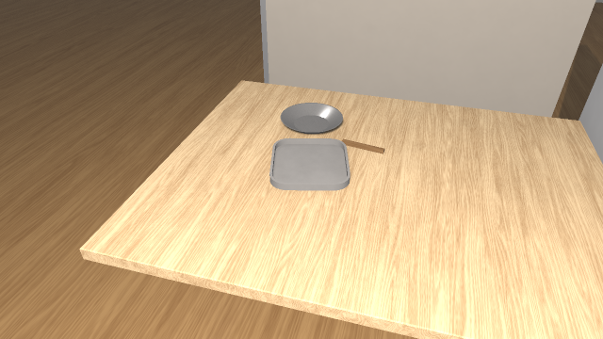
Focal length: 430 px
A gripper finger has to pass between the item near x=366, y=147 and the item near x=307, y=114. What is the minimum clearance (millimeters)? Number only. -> 38
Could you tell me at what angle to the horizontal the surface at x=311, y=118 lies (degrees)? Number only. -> 3
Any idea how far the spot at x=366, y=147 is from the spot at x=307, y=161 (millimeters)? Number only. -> 153
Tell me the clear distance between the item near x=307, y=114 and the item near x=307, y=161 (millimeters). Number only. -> 17
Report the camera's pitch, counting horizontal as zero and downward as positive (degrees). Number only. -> 35
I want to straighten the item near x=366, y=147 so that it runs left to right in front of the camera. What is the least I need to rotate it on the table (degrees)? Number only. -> 24
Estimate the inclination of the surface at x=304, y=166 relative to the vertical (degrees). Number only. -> 90
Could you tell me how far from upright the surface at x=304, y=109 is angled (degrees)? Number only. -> 58
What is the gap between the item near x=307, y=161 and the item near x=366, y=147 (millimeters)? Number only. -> 10
